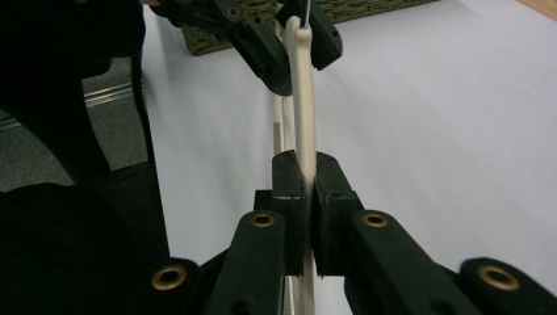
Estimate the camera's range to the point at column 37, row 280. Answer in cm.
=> approx. 21.4 cm
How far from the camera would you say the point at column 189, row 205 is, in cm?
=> approx. 22.2 cm
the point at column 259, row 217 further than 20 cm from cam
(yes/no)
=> no
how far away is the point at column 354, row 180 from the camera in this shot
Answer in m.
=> approx. 0.230 m
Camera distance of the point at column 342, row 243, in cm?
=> approx. 7.7 cm
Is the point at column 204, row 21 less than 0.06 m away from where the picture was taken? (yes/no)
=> no
